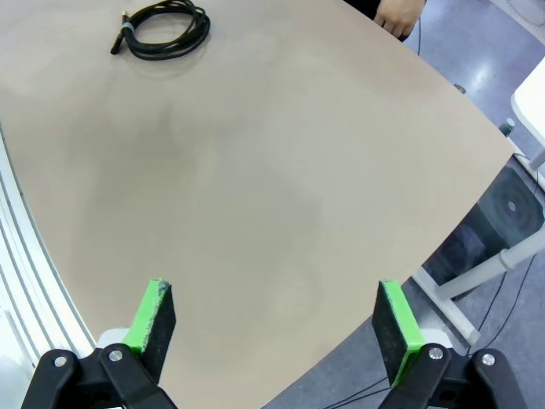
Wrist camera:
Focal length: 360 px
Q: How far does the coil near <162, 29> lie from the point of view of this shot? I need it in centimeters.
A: 50.8
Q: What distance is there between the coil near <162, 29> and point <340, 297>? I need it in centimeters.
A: 46.5
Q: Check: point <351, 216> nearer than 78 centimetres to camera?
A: Yes.
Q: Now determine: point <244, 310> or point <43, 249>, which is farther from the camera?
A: point <43, 249>
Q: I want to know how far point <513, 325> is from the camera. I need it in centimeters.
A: 120.3
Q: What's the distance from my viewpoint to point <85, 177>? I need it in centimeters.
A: 38.8
